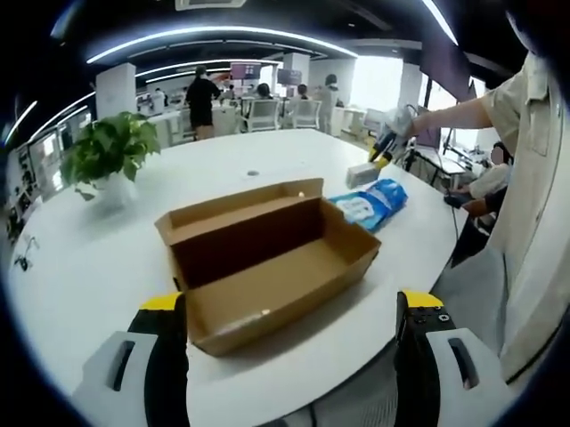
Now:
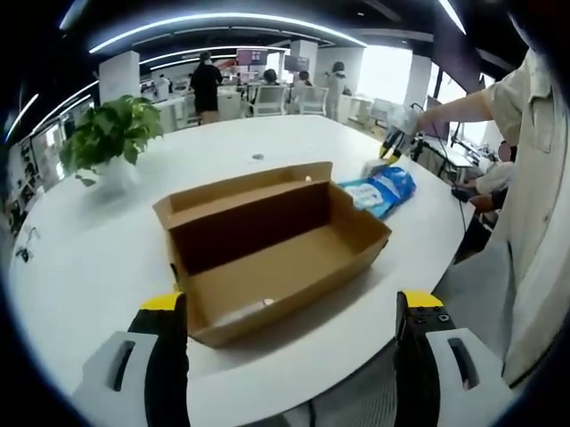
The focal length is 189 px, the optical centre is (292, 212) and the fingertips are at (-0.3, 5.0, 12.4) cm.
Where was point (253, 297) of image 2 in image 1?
[252, 308]
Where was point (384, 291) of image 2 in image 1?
[376, 300]
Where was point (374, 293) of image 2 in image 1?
[366, 303]
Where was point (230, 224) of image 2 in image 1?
[228, 240]
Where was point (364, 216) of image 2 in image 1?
[355, 229]
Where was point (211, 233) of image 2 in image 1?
[211, 248]
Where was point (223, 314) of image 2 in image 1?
[224, 324]
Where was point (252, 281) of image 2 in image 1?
[250, 293]
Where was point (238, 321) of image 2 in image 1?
[237, 330]
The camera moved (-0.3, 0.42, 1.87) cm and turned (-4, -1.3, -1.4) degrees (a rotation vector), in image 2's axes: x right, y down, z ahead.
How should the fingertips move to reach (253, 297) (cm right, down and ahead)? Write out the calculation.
In image 1: (252, 308)
Lens distortion: too large to triangulate
Depth by eye: about 25.0 cm
Right of the camera: about -5.6 cm
Down from the camera: about 12.5 cm
From the fingertips = (right, down, depth) - fingertips = (-5.6, 12.5, 25.0) - (-0.3, 5.0, 12.4) = (-5.3, 7.5, 12.6) cm
Between the fingers? no
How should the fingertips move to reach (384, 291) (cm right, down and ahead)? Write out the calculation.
In image 1: (376, 300)
Lens distortion: too large to triangulate
Depth by eye: about 27.1 cm
Right of the camera: about 15.6 cm
Down from the camera: about 13.4 cm
From the fingertips = (right, down, depth) - fingertips = (15.6, 13.4, 27.1) - (-0.3, 5.0, 12.4) = (15.9, 8.4, 14.7) cm
Between the fingers? no
